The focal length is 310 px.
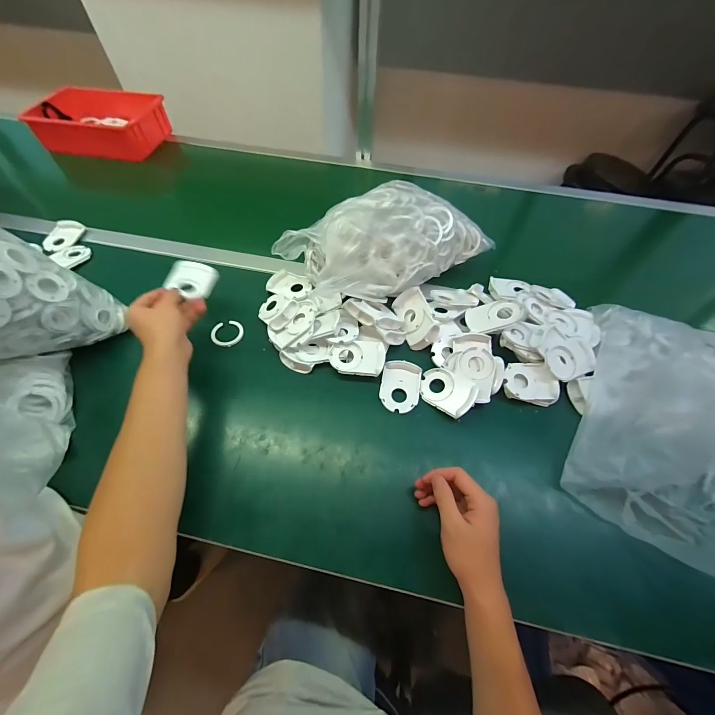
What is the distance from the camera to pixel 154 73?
1.266 meters

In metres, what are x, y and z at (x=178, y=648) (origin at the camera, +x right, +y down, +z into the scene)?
(-0.579, 0.945, 1.015)

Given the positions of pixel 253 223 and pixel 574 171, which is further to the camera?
pixel 574 171

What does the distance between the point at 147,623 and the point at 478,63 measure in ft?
8.413

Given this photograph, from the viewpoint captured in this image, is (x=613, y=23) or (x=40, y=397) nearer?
(x=40, y=397)

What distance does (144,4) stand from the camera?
112.7 cm

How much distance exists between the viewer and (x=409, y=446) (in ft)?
1.424

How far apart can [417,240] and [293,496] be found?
0.424m

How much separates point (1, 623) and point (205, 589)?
2.908ft

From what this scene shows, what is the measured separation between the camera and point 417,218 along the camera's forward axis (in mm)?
517

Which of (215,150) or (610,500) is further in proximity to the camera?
(215,150)

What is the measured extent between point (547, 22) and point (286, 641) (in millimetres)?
2520

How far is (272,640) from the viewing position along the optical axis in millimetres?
461

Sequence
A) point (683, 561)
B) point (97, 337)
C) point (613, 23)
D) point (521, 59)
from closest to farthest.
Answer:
point (683, 561) < point (97, 337) < point (613, 23) < point (521, 59)

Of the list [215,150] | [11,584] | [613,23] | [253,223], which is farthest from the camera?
[613,23]

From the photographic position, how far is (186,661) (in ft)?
3.280

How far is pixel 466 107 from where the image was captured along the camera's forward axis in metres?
1.825

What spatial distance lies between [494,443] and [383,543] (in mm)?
203

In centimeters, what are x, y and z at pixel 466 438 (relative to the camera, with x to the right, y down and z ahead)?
(15.5, 11.5, 44.6)

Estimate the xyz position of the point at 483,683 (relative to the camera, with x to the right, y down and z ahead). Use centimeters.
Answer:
(11.6, 30.1, 28.9)

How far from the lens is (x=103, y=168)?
90.2 centimetres

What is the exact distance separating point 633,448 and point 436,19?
7.762 ft

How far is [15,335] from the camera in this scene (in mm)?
405
